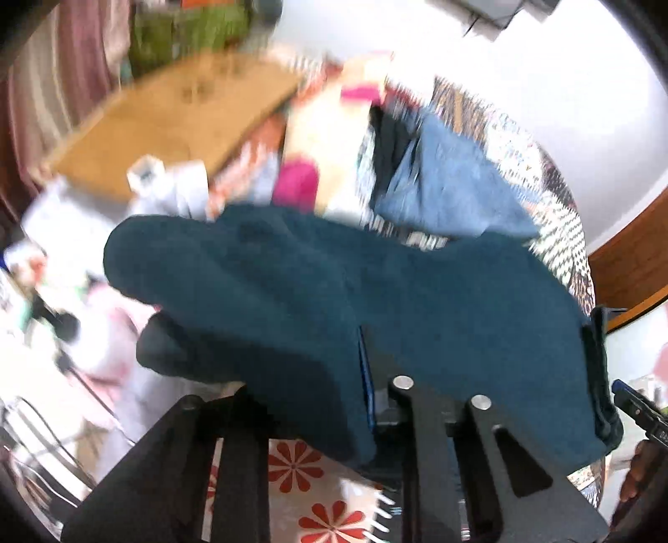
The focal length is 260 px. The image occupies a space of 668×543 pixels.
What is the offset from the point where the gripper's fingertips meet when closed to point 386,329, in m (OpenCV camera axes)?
(0.034, 0.004, 0.032)

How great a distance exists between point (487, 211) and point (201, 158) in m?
0.40

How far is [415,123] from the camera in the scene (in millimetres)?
375

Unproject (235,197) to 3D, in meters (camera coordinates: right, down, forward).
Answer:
(-0.137, -0.100, 0.327)

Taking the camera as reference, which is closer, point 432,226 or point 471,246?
point 471,246

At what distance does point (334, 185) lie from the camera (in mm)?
280

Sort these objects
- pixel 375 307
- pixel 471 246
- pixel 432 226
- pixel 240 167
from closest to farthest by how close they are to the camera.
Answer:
pixel 375 307, pixel 471 246, pixel 432 226, pixel 240 167

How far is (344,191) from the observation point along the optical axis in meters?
0.28

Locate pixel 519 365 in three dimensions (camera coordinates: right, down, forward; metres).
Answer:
(0.142, 0.074, 0.150)

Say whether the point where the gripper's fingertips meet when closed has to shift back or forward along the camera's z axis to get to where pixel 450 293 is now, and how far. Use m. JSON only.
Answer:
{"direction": "forward", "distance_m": 0.057}

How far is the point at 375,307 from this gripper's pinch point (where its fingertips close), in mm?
51

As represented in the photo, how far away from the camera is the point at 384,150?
1.237 ft

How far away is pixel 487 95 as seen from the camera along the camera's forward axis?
2.651 feet

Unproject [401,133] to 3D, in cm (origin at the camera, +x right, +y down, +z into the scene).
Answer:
(11.5, -23.6, 39.1)

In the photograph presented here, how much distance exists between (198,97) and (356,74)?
0.38 meters

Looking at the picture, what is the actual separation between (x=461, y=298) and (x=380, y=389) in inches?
5.59

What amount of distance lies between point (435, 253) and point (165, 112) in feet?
1.51

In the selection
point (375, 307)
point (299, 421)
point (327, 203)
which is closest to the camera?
point (299, 421)

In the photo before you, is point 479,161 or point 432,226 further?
point 479,161

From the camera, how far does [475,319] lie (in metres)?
0.17

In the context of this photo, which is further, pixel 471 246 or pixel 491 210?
pixel 491 210

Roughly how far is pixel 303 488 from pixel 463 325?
0.16 m

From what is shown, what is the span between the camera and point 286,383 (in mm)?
76

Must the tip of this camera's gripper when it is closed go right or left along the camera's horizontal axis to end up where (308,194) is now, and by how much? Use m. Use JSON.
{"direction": "left", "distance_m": 0.027}

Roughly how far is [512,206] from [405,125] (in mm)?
235

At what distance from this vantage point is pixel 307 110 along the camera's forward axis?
0.38 meters

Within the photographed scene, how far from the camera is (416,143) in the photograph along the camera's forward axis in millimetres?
342
